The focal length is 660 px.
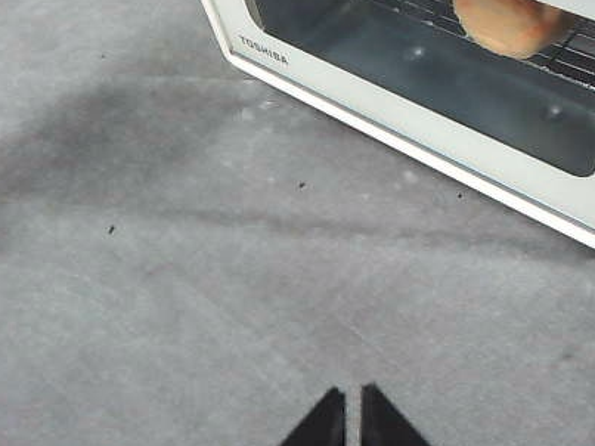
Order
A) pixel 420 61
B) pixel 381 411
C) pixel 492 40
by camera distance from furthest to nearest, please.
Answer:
1. pixel 420 61
2. pixel 492 40
3. pixel 381 411

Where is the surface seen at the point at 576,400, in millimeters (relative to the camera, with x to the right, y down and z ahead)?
(136, 87, 313)

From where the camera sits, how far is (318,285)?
38.3cm

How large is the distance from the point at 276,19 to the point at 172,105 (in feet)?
0.36

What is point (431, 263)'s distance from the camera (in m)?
0.37

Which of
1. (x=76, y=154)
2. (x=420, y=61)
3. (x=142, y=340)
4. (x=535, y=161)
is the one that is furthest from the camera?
(x=76, y=154)

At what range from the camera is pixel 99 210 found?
453 millimetres

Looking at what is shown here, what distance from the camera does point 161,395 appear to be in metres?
0.36

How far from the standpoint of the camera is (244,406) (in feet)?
1.15

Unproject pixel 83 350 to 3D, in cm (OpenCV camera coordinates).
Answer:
(-12.2, 7.4, 39.2)

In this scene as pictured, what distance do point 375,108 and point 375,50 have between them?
0.07 meters

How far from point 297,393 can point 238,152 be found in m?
0.18

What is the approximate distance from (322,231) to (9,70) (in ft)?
1.04

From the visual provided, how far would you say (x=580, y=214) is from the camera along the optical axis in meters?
0.32

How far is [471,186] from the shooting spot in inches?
14.76

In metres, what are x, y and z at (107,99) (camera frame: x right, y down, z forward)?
(-0.142, -0.092, 0.517)

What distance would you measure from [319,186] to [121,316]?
0.470 ft

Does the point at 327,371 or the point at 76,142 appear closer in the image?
the point at 327,371

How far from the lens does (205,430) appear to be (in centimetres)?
34.8

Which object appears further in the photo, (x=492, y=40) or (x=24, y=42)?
(x=24, y=42)

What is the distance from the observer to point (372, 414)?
4.21 inches

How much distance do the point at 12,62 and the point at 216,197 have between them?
0.804ft

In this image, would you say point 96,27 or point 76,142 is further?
point 96,27
